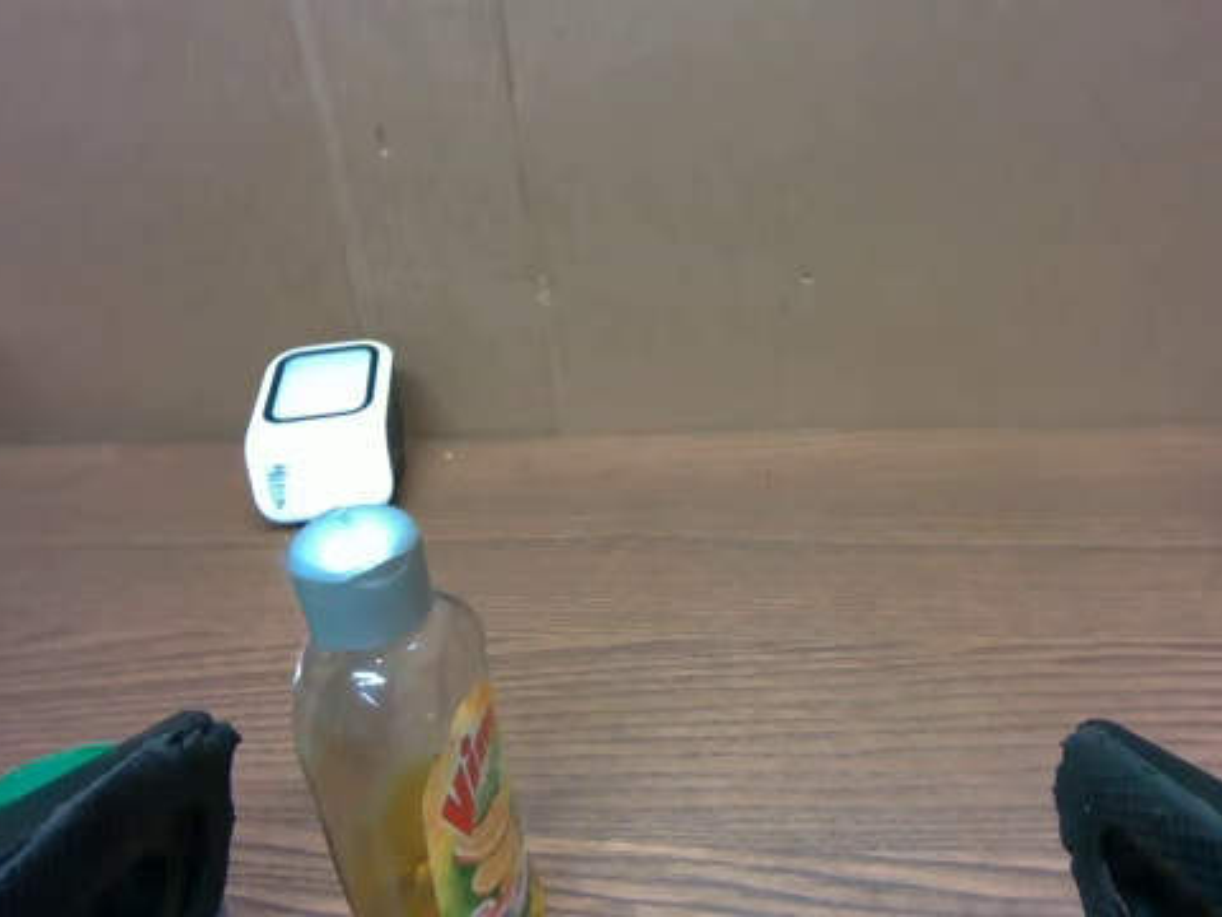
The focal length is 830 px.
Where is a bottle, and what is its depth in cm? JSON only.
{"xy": [398, 737], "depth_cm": 20.2}
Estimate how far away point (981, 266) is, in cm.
56.7
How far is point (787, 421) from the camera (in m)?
0.635
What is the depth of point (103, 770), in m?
0.074
